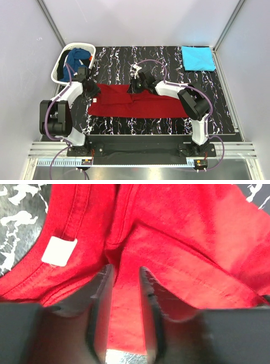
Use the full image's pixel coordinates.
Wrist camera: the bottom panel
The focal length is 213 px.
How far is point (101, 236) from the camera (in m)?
0.18
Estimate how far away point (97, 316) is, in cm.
8.1
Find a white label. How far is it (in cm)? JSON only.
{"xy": [60, 250], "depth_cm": 17.0}
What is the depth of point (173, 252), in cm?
19.3
